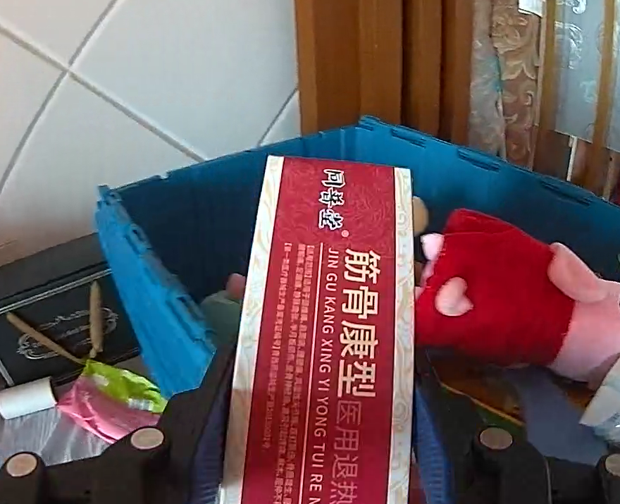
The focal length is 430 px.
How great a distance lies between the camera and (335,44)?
0.767 meters

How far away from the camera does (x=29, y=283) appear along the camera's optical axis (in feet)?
1.673

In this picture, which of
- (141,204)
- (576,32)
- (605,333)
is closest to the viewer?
(605,333)

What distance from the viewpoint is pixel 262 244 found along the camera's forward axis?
0.360ft

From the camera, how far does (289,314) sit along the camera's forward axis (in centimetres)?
10.2

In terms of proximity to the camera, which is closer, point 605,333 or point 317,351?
point 317,351

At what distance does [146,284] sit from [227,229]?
0.266 metres

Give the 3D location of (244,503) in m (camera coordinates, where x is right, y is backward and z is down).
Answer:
(-0.014, -0.082, 0.055)

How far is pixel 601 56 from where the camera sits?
103.1 centimetres

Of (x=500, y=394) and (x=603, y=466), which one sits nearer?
(x=603, y=466)

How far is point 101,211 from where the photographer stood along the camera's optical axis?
418mm

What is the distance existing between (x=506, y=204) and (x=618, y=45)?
1.099 metres

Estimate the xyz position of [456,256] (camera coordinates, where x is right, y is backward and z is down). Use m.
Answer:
(0.087, -0.246, 0.003)

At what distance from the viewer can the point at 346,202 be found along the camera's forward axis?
0.116 m

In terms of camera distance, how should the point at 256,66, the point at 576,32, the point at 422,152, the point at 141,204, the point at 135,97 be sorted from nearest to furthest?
the point at 141,204 < the point at 422,152 < the point at 135,97 < the point at 256,66 < the point at 576,32

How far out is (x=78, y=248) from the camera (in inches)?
23.17

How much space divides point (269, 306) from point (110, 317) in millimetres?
565

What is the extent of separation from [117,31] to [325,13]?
37.9 centimetres

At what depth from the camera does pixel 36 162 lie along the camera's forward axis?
0.612m

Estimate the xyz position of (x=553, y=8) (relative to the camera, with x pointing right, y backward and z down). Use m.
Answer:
(0.782, -1.069, -0.783)

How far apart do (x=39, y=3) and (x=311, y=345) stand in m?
0.725

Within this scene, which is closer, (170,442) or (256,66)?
(170,442)

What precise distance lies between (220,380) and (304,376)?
1.9cm
